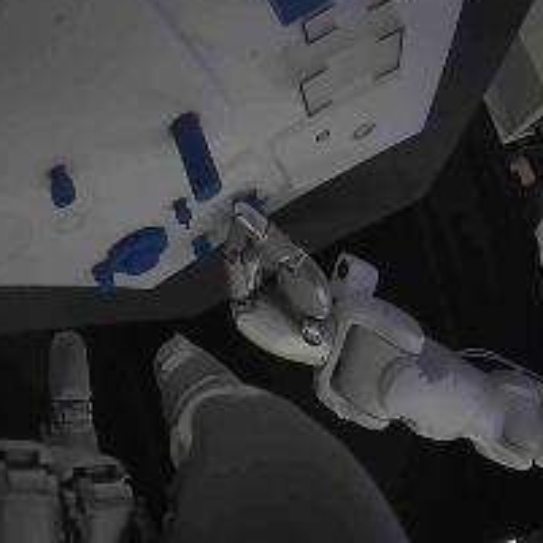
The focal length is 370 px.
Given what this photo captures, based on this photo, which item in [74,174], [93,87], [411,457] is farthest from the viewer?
[411,457]

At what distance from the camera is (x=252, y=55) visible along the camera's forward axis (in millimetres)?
207

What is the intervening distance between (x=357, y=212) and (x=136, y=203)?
469mm

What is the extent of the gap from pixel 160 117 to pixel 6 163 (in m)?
0.081

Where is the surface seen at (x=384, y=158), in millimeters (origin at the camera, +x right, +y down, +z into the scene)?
(145, -118, 471)

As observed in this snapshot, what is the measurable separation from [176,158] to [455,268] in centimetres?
134.8

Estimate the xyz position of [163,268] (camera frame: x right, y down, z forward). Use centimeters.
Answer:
(-13.6, -0.5, 45.6)

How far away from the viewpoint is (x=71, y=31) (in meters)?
0.115

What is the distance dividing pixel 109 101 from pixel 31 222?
0.111 metres

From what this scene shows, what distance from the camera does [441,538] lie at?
1164 mm

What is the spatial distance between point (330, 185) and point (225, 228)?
0.468ft

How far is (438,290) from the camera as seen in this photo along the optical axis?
1.351 metres

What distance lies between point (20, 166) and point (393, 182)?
21.36 inches

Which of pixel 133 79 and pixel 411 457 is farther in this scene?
pixel 411 457

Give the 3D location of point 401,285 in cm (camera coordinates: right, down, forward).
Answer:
(47.1, 2.0, 133.8)

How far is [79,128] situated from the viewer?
0.159 metres

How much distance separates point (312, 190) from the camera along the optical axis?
1.512ft

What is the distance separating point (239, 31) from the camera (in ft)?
0.606

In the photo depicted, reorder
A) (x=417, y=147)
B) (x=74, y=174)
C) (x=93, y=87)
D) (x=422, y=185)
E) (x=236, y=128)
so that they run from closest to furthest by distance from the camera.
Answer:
(x=93, y=87)
(x=74, y=174)
(x=236, y=128)
(x=417, y=147)
(x=422, y=185)

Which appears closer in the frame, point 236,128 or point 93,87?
point 93,87

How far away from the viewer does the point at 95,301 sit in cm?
42.8

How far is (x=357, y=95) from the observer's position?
0.288m

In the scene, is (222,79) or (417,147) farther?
(417,147)
